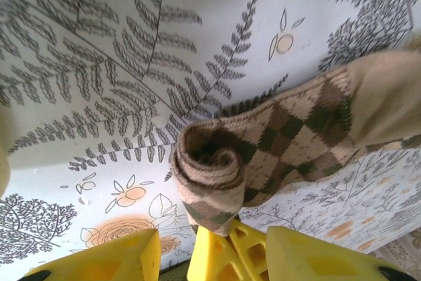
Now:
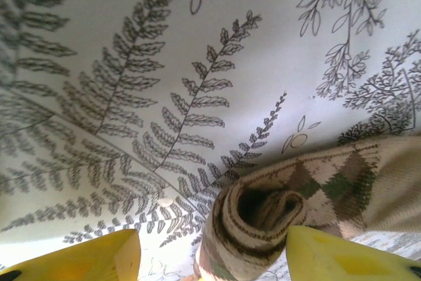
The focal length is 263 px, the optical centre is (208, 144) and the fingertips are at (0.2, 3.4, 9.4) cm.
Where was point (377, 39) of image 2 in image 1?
out of view
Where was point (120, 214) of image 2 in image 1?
[117, 136]
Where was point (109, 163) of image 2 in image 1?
[95, 69]
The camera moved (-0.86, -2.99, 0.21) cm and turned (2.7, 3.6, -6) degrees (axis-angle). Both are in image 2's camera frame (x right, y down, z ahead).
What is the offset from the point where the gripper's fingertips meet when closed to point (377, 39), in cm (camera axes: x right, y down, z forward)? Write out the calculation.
Match in image 1: out of view, so can't triangulate
Depth ≈ 7.8 cm
Right of the camera = (x - centre x) * depth / focal length = (377 - 208) * 7.8 / 263 = 5.0 cm
Down from the camera = (y - centre y) * depth / focal length = (39 - 144) * 7.8 / 263 = -3.1 cm
From the fingertips = (right, down, depth) - fingertips = (5.0, -3.1, 7.8) - (0.2, 3.4, 9.4) = (4.8, -6.5, -1.6) cm
Is that point where the fingertips would close? no
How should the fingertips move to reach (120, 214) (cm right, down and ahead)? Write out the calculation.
Match in image 1: (117, 136)
Lens distortion: small
Without the rotation = (117, 136) rotated by (-2.7, -3.6, 6) degrees = (99, 138)
Shift in y = 138 - 214 = -76 px
Pixels from centre = 138 - 144 = -6 px
Depth = (focal length * move down - pixels from centre * move ahead) / shift = (263 * (-2.99) - (-6) * 0.21) / (-76) = (-786.37 - (-1.26)) / (-76) = -785.11 / (-76) = 10.3 cm
Right of the camera = (x - centre x) * depth / focal length = (120 - 208) * 10.3 / 263 = -3.4 cm
Down from the camera = (y - centre y) * depth / focal length = (214 - 144) * 10.3 / 263 = 2.7 cm
From the fingertips = (right, down, depth) - fingertips = (-3.4, 2.7, 10.3) - (0.2, 3.4, 9.4) = (-3.6, -0.7, 0.9) cm
Is that point where the fingertips would close? maybe
